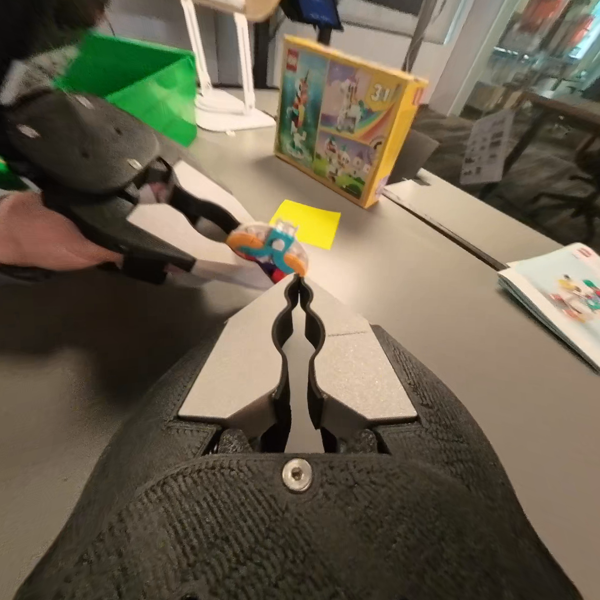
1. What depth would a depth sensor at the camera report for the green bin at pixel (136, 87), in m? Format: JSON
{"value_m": 0.232}
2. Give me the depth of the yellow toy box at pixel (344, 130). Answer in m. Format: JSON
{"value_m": 0.324}
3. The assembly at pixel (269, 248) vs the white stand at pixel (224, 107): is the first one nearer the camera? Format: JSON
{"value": true}
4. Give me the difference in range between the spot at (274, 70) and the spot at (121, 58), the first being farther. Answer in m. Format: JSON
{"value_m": 1.938}
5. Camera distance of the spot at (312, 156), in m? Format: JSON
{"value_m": 0.377}
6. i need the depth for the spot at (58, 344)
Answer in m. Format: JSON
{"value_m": 0.173}
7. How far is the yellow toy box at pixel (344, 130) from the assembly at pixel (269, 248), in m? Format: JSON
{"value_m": 0.248}
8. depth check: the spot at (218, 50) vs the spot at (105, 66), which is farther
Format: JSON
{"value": "spot at (218, 50)"}
